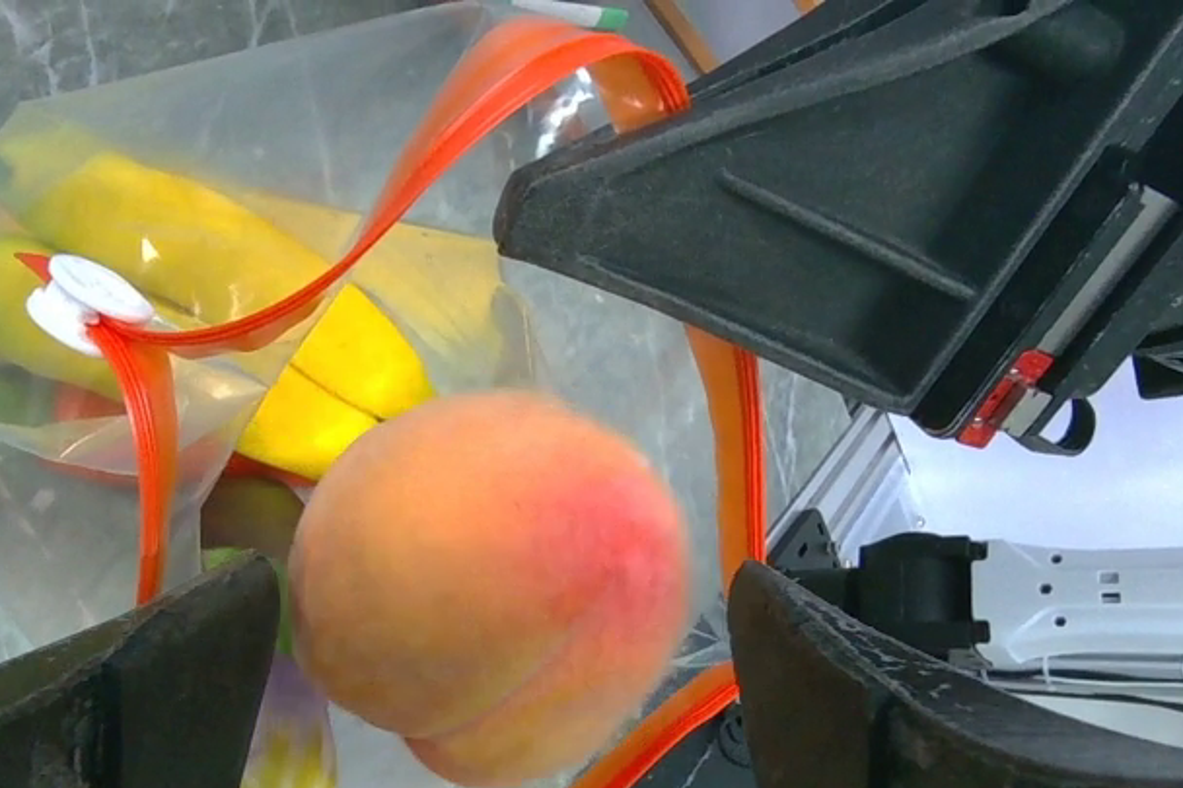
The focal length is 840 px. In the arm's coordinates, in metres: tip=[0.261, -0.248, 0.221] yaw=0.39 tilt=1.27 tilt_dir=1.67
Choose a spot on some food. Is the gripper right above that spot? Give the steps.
Food: at (487, 555)
Going straight down, the gripper lands at: (500, 570)
Gap right in the picture ≈ -0.012 m
Gap up in the picture ≈ 0.000 m
Picture right, in the arm's axes = (cos(yaw), sin(yaw)) = (cos(0.39), sin(0.39)) = (0.925, 0.380)
Picture up, in the arm's axes = (-sin(yaw), cos(yaw)) = (-0.380, 0.925)
Move = gap right × picture right + gap up × picture up = -0.012 × (0.925, 0.380) + 0.000 × (-0.380, 0.925) = (-0.011, -0.005) m
Target = tip + move = (0.261, -0.248) + (-0.011, -0.005) = (0.250, -0.253) m
Length of the move = √((-0.011)² + (-0.005)²) = 0.012 m
Lined up (within 0.02 m)? 0.012 < 0.02, so yes
